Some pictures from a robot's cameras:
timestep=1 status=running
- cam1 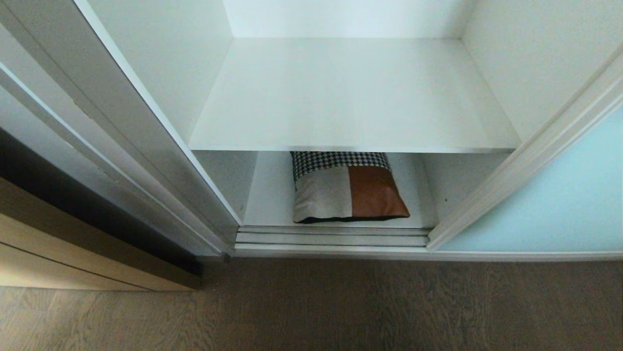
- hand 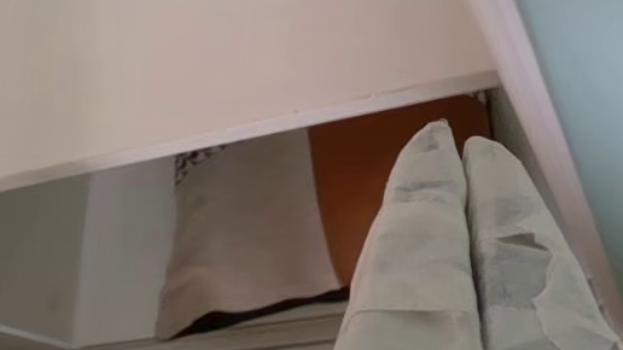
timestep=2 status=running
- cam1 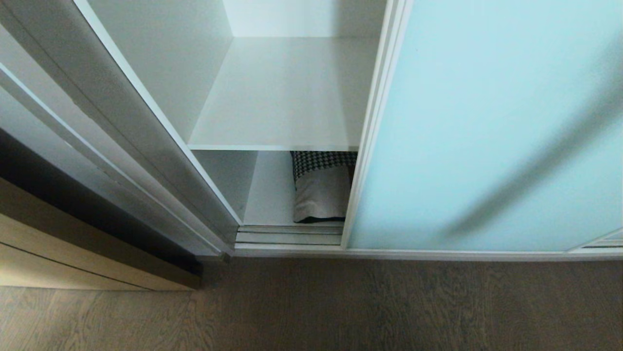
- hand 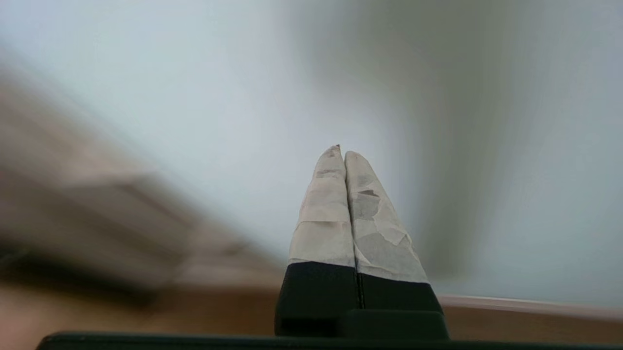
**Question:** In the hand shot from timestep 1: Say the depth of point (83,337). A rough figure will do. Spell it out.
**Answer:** One hundred seven centimetres

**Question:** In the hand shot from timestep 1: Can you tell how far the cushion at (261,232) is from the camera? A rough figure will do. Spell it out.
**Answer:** Eighty-seven centimetres

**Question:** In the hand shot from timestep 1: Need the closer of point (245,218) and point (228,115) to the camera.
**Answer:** Point (228,115)

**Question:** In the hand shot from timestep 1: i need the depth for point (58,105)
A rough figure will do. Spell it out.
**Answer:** Fifty-seven centimetres

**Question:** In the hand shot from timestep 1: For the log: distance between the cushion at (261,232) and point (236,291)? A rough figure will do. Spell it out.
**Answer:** Seven centimetres

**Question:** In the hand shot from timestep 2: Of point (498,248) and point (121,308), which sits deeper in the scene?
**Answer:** Point (121,308)

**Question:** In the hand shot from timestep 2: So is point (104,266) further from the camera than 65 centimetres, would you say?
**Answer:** Yes

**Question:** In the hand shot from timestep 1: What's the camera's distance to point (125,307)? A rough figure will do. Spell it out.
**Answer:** One hundred seven centimetres

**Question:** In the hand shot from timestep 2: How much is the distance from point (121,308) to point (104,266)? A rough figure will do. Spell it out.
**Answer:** Twenty centimetres

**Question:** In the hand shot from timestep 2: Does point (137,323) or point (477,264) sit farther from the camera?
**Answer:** Point (137,323)

